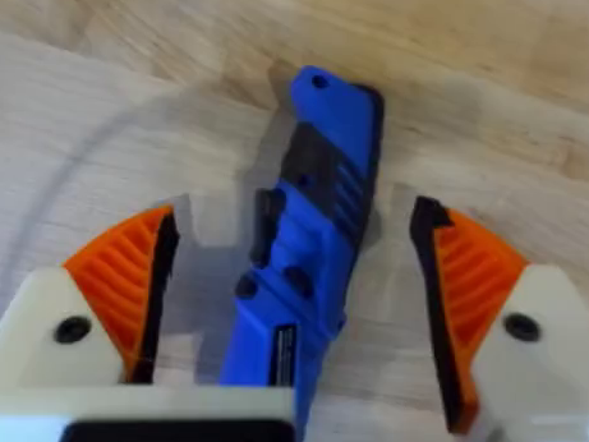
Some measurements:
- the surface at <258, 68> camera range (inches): 8.7
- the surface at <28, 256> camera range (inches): 8.4
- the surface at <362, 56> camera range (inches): 9.0
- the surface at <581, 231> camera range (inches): 10.7
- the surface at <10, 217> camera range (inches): 8.2
